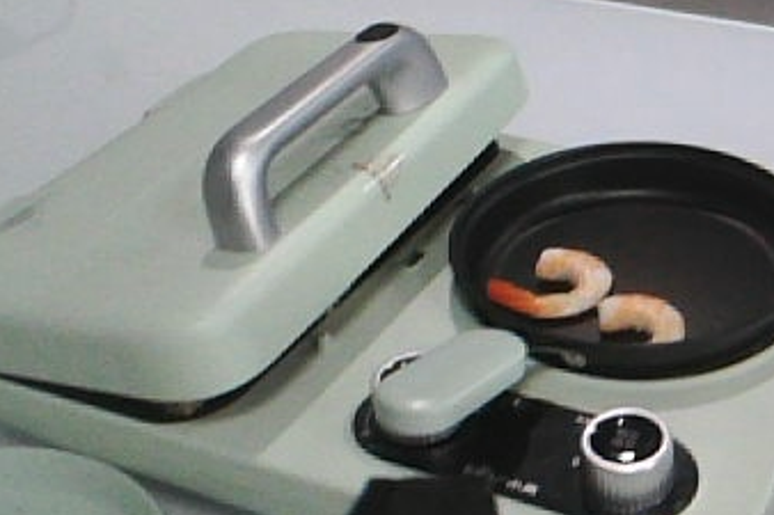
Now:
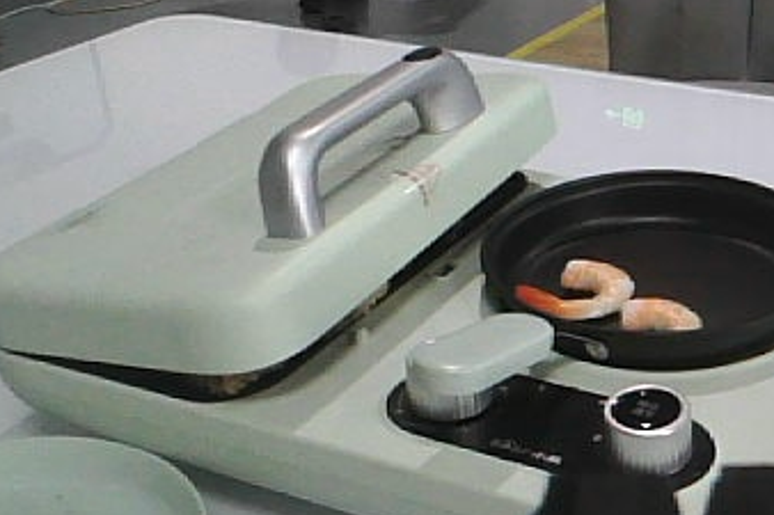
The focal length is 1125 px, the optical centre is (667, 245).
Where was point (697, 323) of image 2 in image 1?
[679, 326]
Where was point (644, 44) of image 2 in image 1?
out of view
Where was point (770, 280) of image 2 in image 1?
[757, 271]
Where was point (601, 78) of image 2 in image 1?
[577, 3]
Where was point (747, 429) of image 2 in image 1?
[733, 445]
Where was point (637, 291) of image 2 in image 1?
[616, 285]
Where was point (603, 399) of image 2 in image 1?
[581, 419]
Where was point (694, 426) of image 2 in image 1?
[677, 450]
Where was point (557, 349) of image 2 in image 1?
[532, 358]
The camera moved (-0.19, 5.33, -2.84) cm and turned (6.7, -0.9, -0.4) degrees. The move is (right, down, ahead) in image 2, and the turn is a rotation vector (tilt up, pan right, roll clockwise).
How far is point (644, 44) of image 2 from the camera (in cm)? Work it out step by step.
In image 1: out of view, so can't triangulate
Depth by eye ≈ 177.6 cm
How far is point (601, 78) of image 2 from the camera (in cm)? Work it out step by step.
In image 1: (577, 3)
Lens distortion: small
Without the rotation = (577, 3) rotated by (-6.7, 0.9, 0.4) degrees = (597, 138)
Shift in y = 138 - 78 = 60 px
Pixels from centre = 138 - 245 = -107 px
Depth = (focal length * move down - pixels from centre * move ahead) / shift = (1125 * 5.33 - (-107) * (-2.84)) / 60 = (5996.25 - 303.88) / 60 = 5692.37 / 60 = 94.9 cm
